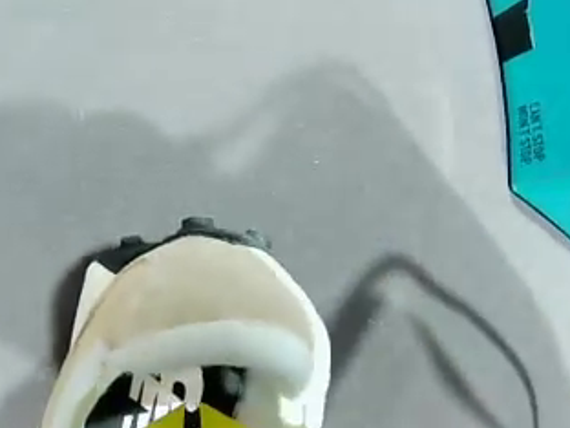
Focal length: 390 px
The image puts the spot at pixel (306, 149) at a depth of 0.208 m.
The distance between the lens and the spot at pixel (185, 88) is 0.189 m.
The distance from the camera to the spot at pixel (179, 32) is 0.193 m.
